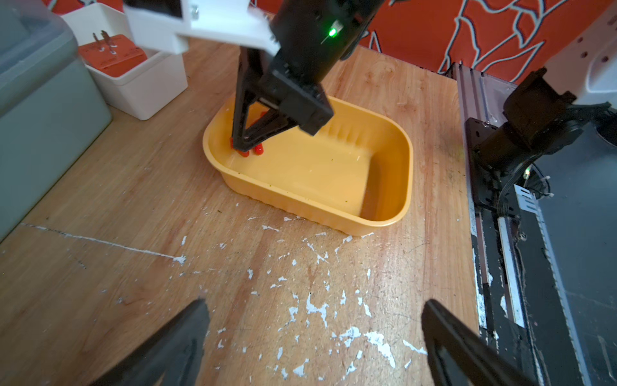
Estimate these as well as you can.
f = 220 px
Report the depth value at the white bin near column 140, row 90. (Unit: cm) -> approximately 28 centimetres
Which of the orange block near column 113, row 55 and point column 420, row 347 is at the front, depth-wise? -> point column 420, row 347
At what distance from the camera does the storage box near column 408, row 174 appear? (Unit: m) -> approximately 0.26 metres
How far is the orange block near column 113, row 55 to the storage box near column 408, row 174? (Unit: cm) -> approximately 40 centimetres
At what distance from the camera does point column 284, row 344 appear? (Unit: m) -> approximately 0.21 metres
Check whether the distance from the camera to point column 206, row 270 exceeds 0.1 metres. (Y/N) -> Y
